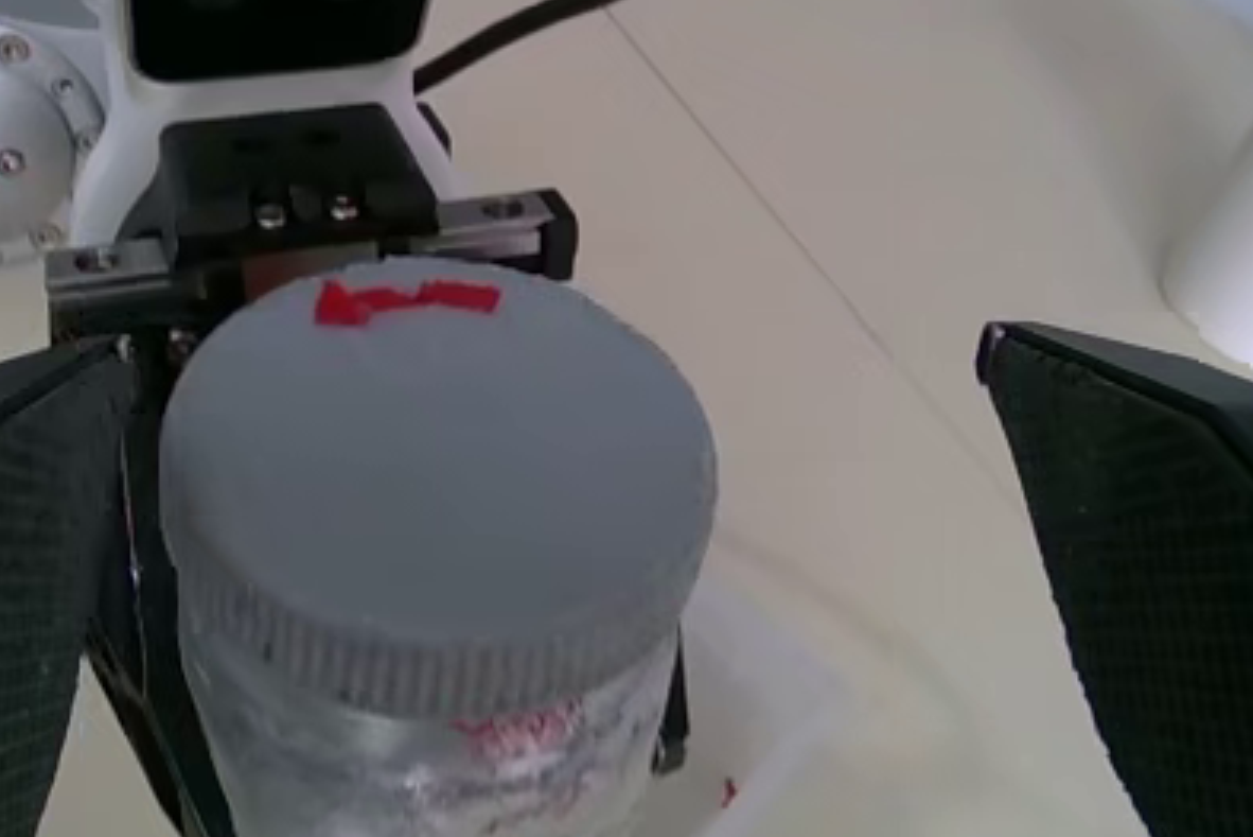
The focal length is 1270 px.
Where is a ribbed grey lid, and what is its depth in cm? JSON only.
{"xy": [440, 513], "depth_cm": 10.2}
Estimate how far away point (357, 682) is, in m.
0.094
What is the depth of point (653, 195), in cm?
50.2
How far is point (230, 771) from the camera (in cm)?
11.1
